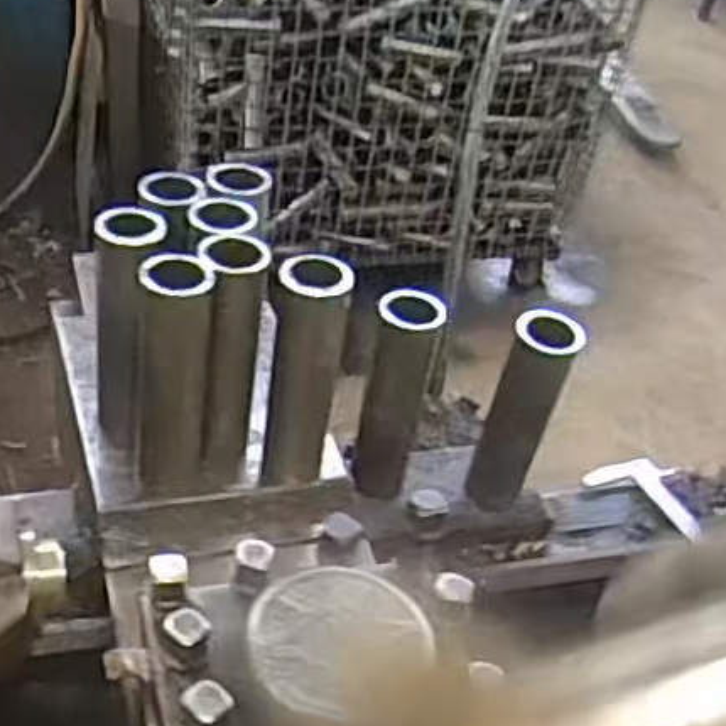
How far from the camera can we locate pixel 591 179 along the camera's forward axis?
2.515 m

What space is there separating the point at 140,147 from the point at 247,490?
1.745 m

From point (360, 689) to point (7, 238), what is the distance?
2050 mm

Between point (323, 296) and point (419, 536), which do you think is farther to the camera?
point (323, 296)

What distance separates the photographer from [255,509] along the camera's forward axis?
2.418ft

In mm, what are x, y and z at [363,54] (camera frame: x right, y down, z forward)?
(-4, -593, 2121)

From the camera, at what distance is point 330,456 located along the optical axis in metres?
0.768

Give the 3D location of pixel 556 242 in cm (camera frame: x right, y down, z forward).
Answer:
(43.9, -27.5, 255.1)

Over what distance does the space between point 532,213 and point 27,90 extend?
1.138 metres

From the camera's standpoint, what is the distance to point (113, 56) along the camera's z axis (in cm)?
221.6

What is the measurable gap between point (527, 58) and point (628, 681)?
2.080 meters

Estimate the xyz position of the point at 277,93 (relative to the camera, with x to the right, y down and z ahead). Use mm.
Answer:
(-172, -526, 2126)

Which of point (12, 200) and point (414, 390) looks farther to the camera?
point (12, 200)

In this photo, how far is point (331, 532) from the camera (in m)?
0.514

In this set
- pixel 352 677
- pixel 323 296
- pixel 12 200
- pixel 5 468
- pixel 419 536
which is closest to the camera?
pixel 352 677

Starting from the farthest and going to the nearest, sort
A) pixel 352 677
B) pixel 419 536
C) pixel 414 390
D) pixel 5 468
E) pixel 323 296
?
pixel 5 468 > pixel 414 390 > pixel 323 296 > pixel 419 536 > pixel 352 677

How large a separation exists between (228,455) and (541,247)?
190.2 centimetres

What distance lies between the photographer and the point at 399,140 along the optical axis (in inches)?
88.46

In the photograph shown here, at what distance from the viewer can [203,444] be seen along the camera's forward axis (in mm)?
719

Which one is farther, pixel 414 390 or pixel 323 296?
pixel 414 390

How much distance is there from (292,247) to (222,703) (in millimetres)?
1924

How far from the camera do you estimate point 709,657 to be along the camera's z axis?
0.264 meters

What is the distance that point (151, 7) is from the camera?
7.286ft
